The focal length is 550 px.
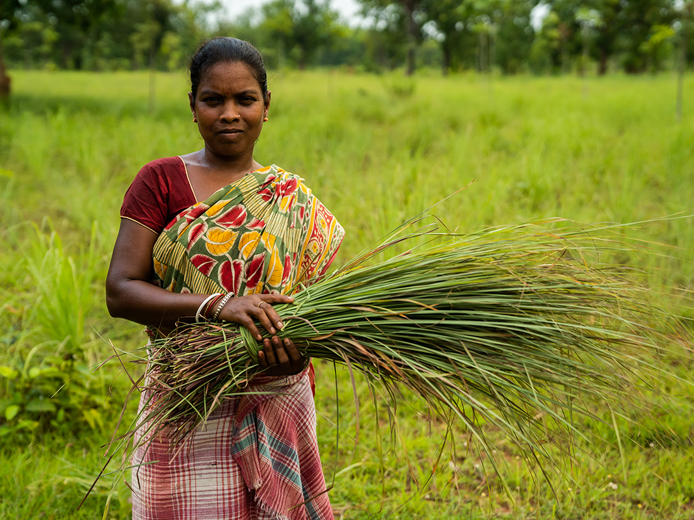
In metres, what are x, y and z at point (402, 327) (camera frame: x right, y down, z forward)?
(0.12, 0.14, 1.17)

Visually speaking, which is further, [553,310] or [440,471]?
[440,471]

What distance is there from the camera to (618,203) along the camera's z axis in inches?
140

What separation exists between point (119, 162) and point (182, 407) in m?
4.07

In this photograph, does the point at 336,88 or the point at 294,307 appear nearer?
the point at 294,307

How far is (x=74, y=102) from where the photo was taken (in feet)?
26.8

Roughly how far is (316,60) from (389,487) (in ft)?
130

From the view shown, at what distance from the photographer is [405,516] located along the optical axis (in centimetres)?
192

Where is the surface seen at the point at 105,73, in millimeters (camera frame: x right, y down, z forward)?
(-7390, -5691, 16813)

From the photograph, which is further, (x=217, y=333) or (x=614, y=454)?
(x=614, y=454)

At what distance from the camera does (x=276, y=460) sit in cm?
133

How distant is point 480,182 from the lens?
388cm

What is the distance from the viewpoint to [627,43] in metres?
27.6

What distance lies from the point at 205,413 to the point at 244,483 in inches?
8.9

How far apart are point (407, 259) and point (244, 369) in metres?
0.44

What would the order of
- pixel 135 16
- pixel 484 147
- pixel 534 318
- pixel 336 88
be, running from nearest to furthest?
pixel 534 318 → pixel 484 147 → pixel 336 88 → pixel 135 16

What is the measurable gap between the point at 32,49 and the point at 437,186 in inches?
1410

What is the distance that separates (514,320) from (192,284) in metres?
0.70

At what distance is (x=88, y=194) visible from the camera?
395 centimetres

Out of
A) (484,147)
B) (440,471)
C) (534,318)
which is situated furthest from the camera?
(484,147)

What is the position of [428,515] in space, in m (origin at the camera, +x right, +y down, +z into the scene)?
(0.28, 0.87, 1.88)

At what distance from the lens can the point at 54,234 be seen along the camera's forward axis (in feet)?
8.61

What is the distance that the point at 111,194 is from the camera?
4.06 m
